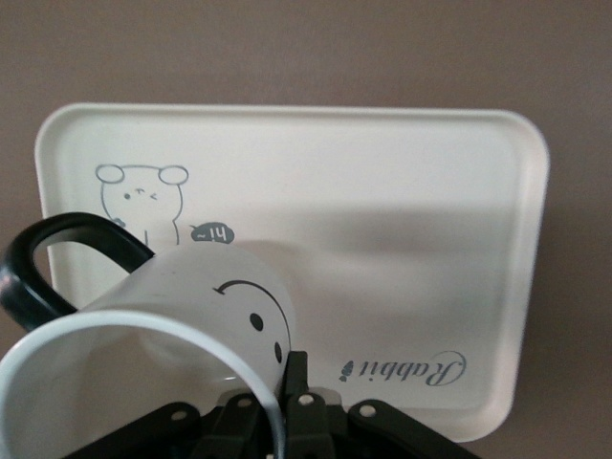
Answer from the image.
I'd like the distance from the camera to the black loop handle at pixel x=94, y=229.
The black loop handle at pixel x=94, y=229 sits about 6.4 inches away.
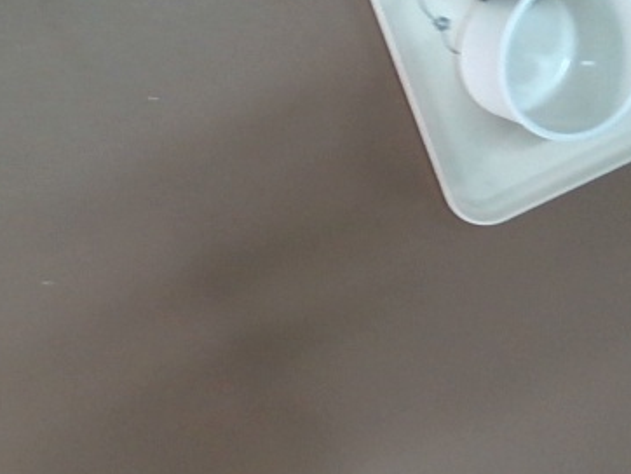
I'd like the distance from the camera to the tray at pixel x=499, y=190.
The tray at pixel x=499, y=190 sits about 19.6 inches away.
